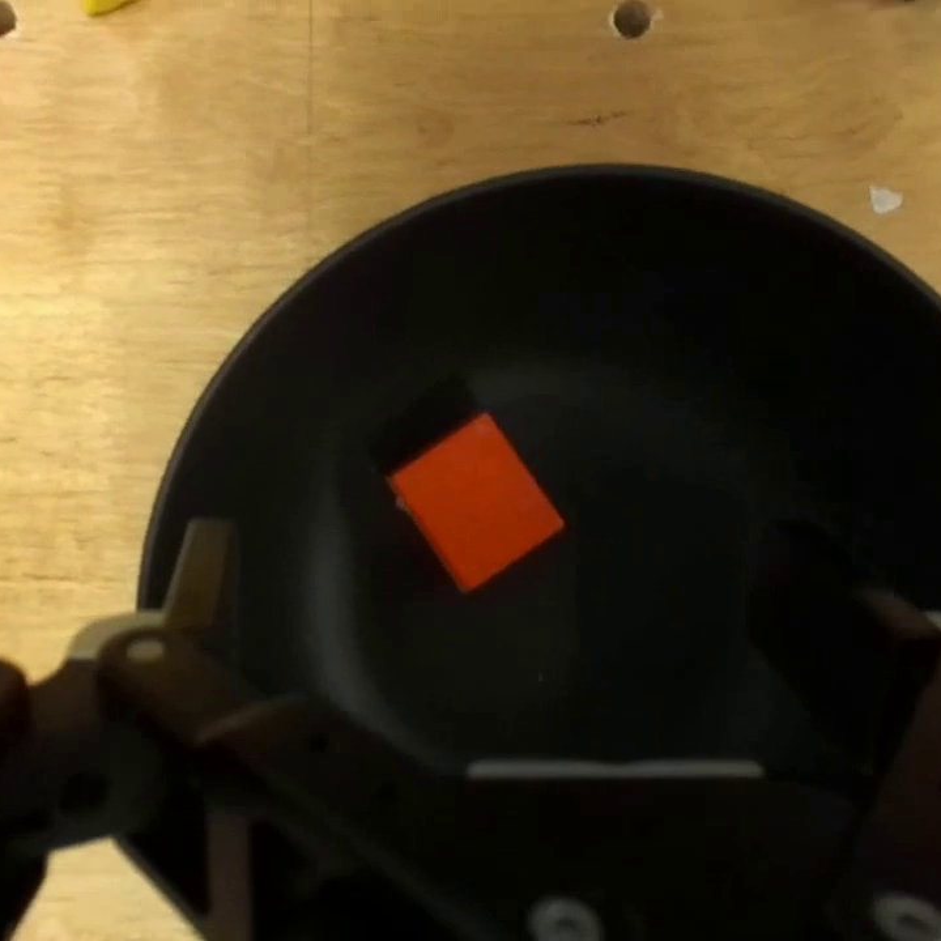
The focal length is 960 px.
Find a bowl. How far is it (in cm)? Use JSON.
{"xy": [671, 280], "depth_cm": 20.0}
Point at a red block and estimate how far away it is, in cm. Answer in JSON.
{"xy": [477, 505], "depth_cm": 22.0}
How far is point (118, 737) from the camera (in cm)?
11.1
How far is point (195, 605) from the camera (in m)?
0.126
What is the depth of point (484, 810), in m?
0.079
